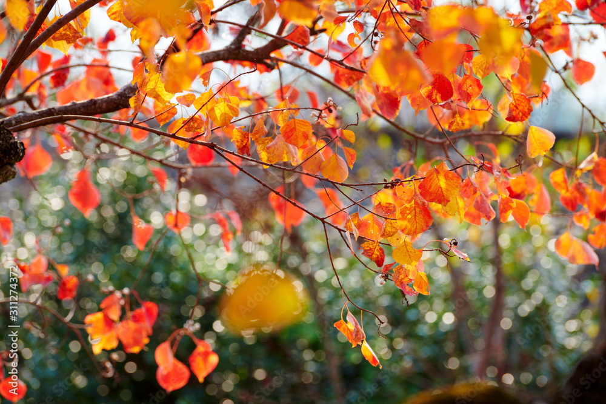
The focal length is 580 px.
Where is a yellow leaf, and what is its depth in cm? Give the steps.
Pixel: (181, 71)
Edge pixels: (168, 91), (193, 52)
Apparent span = √((193 − 168)² + (91 − 52)²) = 46 px
Physical span ≈ 5.0 cm
Distance = focal length × physical span / apparent span = 580 × 5.0 / 46 = 63.0 cm
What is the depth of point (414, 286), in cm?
83.7
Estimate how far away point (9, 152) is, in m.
0.88
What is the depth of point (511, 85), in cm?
89.9
